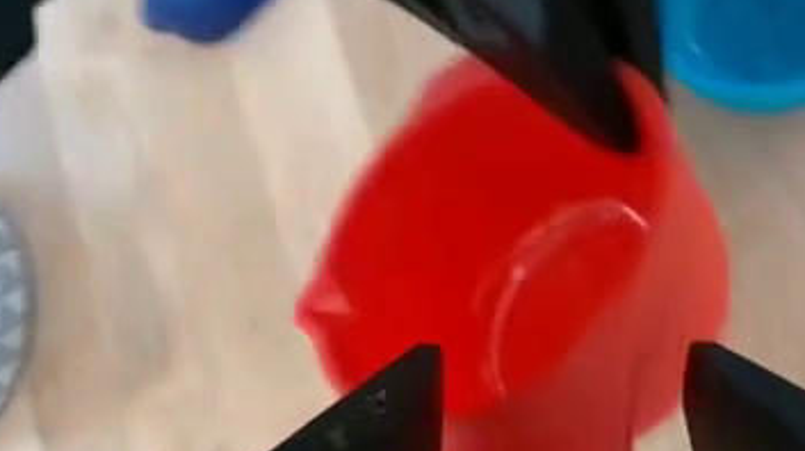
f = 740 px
Q1. Tell me the end-effector-frame translation to the red measuring cup.
A1. left 0.6 centimeters, then up 0.4 centimeters, then forward 5.0 centimeters

